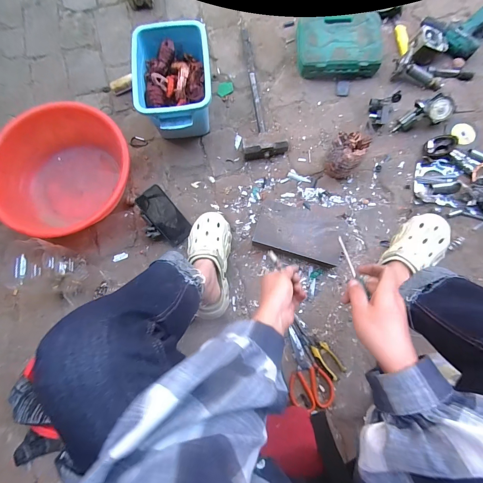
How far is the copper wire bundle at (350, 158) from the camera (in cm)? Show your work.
Endpoints: (357, 131), (333, 178)
Actual span ~ 14.0 cm
Span in pixels = sqrt((357 - 333)**2 + (178 - 131)**2) = 53 px
Focal length ~ 280 px
Depth = focal length * actual span / span in pixels = 280 * 14.0 / 53 = 74.0 cm
